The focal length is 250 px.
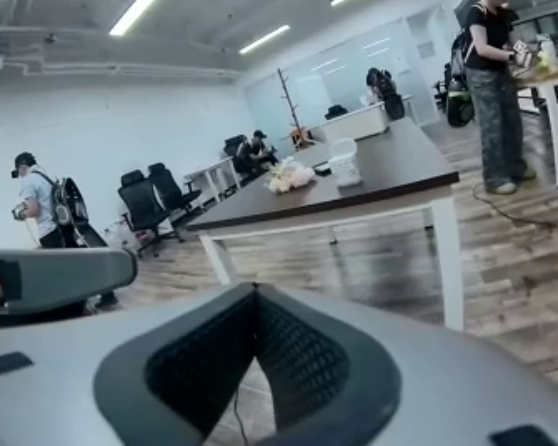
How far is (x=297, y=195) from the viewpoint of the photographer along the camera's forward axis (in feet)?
2.401

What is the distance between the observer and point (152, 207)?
3415mm

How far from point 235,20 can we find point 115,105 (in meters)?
3.325

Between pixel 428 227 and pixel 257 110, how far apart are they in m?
5.232

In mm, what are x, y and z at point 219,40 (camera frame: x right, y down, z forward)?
(-1362, -4127, 4673)

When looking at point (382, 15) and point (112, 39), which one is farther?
point (382, 15)

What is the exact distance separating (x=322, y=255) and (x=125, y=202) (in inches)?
110.33

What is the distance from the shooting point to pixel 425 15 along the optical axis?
364.6cm

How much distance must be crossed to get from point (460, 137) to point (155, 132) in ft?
16.467

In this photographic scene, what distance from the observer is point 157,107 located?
13.188 ft

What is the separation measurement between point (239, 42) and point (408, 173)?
614.2cm

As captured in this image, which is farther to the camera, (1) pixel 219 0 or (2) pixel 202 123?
(2) pixel 202 123

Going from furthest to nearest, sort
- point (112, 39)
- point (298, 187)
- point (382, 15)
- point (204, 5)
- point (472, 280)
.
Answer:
point (382, 15), point (204, 5), point (112, 39), point (472, 280), point (298, 187)

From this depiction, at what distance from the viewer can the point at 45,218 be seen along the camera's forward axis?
67.58 inches

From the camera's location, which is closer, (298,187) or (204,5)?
(298,187)

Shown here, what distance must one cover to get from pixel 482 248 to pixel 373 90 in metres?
3.192

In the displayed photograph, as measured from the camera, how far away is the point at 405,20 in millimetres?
3778

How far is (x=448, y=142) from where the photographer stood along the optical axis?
3.162 meters

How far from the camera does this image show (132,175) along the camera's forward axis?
10.974 ft

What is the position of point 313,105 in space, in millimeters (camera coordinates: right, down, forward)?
(827, -2614, 5234)

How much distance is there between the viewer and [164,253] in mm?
3097

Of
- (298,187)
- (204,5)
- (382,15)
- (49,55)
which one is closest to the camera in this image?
(298,187)

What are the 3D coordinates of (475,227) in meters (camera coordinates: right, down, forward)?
(1.253, 0.082, 1.429)
